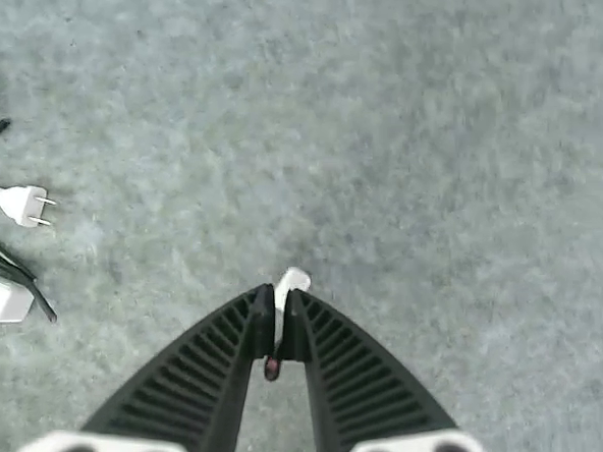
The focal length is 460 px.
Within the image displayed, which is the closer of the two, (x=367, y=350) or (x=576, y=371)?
(x=367, y=350)

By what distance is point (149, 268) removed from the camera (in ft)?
0.952

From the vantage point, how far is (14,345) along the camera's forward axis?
0.293 m

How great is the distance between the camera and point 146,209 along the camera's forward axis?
290 millimetres

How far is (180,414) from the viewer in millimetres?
85

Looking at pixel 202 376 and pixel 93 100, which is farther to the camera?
pixel 93 100

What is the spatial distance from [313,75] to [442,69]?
7.9cm

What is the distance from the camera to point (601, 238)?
0.930 ft

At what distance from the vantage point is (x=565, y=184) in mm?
283

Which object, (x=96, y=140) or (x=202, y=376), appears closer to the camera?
(x=202, y=376)

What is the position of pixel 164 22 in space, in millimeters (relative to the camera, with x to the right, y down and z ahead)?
(-85, -126, 286)

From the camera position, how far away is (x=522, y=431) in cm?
28.8

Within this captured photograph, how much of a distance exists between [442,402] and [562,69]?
21.6 cm

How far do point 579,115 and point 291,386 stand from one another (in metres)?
0.242

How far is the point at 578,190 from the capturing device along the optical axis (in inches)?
11.14

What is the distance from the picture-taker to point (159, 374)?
94 millimetres

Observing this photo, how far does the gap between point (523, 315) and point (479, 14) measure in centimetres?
18.5

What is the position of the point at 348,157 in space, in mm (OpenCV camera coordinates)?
(29, -43, 286)

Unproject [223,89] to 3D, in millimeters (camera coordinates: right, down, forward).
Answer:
(-48, -85, 287)

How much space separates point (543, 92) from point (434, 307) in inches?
5.78

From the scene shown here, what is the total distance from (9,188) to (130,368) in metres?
0.136
